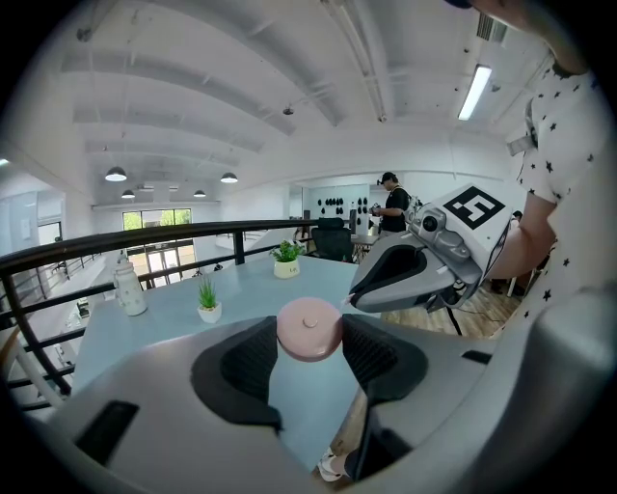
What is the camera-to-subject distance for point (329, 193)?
5.424 metres

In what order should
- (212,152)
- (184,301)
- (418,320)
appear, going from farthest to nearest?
(212,152) > (418,320) > (184,301)

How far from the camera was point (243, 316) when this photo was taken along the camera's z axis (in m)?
0.378

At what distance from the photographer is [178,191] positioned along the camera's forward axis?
426.7cm

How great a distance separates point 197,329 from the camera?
298 millimetres

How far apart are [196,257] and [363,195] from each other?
275.71 inches

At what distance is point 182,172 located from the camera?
13.191 ft

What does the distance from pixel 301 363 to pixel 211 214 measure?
7512 millimetres

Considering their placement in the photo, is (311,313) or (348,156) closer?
(311,313)

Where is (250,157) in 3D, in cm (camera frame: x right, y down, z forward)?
(-218.7, -328.8, 466.6)

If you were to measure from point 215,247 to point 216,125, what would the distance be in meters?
4.655

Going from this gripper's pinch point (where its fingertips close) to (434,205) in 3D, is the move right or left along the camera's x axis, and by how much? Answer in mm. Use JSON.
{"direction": "right", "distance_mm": 138}

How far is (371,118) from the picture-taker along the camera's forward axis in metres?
2.697

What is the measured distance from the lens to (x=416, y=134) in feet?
7.728

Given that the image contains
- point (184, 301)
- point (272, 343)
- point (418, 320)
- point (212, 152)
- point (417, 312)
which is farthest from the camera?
point (212, 152)

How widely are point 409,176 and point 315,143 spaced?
2.624 metres

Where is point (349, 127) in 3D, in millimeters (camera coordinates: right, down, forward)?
(1015, -3042, 3044)

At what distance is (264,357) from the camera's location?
0.075 meters

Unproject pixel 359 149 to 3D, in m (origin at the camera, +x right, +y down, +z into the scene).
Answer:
(1.211, -2.403, 3.085)

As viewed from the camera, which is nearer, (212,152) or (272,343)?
(272,343)

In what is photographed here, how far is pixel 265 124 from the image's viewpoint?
325.2 cm

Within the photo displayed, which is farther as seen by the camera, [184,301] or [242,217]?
[242,217]

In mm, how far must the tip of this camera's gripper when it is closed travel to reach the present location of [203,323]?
400

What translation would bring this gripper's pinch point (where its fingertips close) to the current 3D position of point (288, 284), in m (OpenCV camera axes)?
(-0.098, 0.107, 0.503)

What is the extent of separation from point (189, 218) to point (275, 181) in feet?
12.869

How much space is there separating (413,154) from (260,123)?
3.912 meters

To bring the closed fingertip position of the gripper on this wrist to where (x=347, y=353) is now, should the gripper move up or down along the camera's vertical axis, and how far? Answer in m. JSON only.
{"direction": "down", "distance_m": 0.019}
